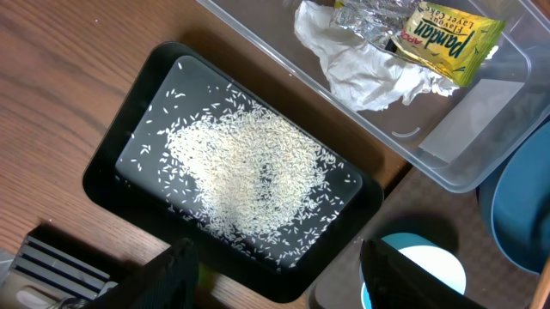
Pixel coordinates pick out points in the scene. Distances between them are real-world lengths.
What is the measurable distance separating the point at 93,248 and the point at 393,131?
391 mm

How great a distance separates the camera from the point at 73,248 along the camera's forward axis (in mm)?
340

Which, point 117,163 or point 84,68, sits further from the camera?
point 117,163

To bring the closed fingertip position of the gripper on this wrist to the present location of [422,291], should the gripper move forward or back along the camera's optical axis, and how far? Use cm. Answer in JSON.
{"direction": "back", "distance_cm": 3.7}

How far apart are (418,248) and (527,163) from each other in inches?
6.67

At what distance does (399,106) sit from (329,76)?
0.289 ft

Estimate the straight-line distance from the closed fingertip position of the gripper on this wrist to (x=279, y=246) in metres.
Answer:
0.267

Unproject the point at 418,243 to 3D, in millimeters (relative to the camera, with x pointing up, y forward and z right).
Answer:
(-99, 309, 158)

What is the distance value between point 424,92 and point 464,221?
187 mm

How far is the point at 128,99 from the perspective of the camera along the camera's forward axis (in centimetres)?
26.9

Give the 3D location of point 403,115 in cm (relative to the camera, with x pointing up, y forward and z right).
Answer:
(4.3, 30.5, 13.9)

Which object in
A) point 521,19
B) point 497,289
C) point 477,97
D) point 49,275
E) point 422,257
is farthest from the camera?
point 497,289

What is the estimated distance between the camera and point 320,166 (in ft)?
1.048

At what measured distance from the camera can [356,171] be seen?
32.3cm

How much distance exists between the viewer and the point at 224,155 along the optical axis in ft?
1.022

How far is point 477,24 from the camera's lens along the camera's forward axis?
0.715ft

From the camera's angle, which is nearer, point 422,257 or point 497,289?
point 422,257

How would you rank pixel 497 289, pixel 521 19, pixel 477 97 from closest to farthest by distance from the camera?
pixel 521 19, pixel 477 97, pixel 497 289

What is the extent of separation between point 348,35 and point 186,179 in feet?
0.746

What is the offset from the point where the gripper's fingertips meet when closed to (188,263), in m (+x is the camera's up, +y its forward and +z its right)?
(-0.002, -0.005, -0.028)

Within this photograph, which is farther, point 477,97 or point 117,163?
point 117,163

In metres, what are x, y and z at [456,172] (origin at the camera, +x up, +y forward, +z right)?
(-0.015, 0.240, 0.156)

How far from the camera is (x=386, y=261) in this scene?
2.93 inches

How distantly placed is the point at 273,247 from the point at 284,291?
5.6 cm

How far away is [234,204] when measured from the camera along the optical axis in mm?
330

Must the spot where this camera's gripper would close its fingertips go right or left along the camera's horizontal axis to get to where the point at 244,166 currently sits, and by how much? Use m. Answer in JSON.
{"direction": "left", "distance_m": 0.035}

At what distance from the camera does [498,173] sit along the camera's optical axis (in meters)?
0.283
